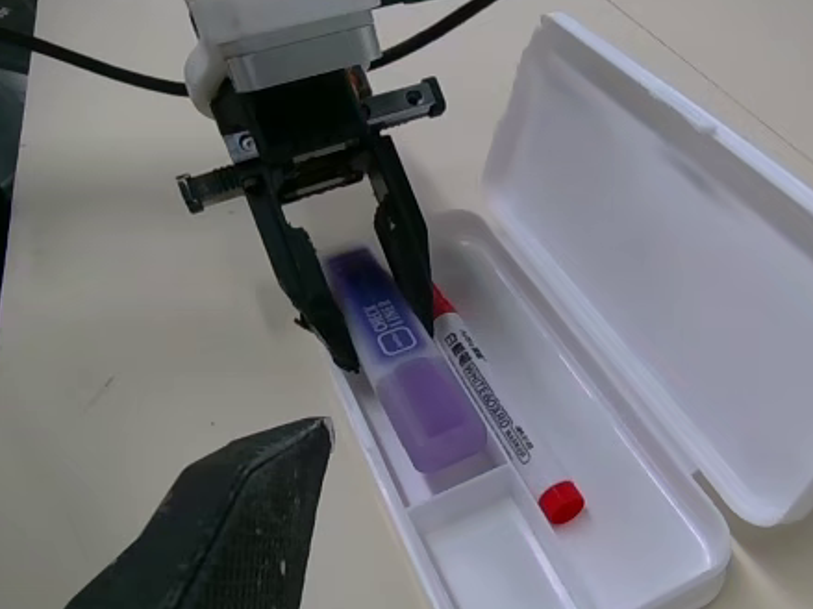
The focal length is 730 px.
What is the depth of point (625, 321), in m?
0.272
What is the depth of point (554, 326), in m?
0.288
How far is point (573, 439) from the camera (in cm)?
25.4
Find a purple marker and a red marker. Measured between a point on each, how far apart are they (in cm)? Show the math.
Purple marker: at (437, 426), depth ≈ 23.5 cm
Red marker: at (541, 469), depth ≈ 23.5 cm
Difference in the image plane ≈ 3.6 cm
Depth difference = 23.5 − 23.5 = 0.0 cm
Distance = √(difference in the image plane² + depth difference²) = √(3.6² + 0.0²) = 3.6 cm
